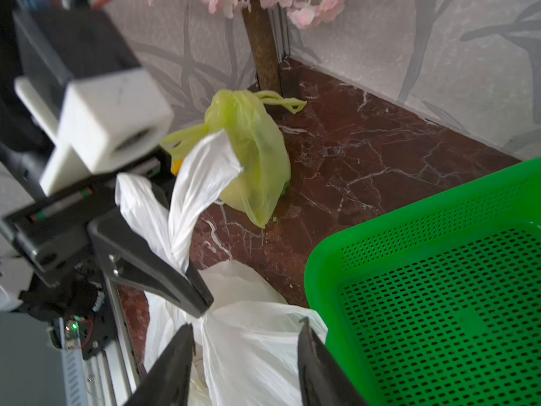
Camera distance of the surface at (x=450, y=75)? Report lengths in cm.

about 46.2 cm

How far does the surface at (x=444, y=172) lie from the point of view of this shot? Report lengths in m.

about 0.445 m

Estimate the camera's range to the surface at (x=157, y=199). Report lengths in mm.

about 134 mm

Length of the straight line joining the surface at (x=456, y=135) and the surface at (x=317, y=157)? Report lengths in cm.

about 25.2 cm

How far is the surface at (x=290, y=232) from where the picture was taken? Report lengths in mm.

about 441 mm

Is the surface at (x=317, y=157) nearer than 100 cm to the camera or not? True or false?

true

